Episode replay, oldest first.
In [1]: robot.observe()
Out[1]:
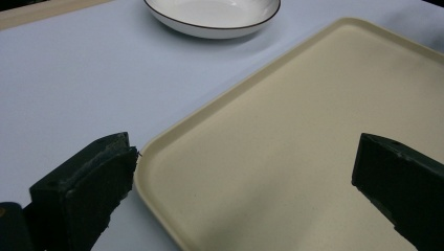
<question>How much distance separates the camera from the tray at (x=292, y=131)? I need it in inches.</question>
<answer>Roughly 8.4 inches from the viewpoint.</answer>
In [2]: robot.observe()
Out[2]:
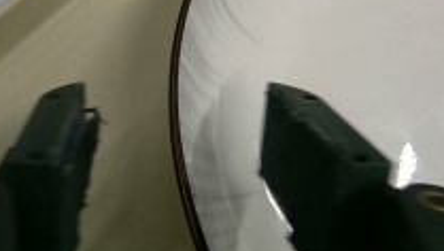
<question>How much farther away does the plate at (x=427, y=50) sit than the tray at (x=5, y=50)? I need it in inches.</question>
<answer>It's 2.0 inches farther away.</answer>
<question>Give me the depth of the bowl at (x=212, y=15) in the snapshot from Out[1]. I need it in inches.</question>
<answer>13.2 inches from the camera.</answer>
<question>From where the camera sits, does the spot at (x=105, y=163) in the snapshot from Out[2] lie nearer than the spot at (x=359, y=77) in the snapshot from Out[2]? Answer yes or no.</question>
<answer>Yes.</answer>
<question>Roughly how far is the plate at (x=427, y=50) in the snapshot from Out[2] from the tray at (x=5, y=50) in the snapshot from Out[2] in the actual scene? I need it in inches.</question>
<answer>5.7 inches or so.</answer>
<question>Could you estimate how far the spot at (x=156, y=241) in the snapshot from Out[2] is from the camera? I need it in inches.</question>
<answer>Roughly 5.0 inches from the viewpoint.</answer>
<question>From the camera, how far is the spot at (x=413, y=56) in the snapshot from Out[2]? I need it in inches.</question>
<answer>Roughly 6.9 inches from the viewpoint.</answer>
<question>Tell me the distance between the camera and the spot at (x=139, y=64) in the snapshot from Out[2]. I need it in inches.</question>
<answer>The camera is 5.6 inches from the spot at (x=139, y=64) in the snapshot from Out[2].</answer>
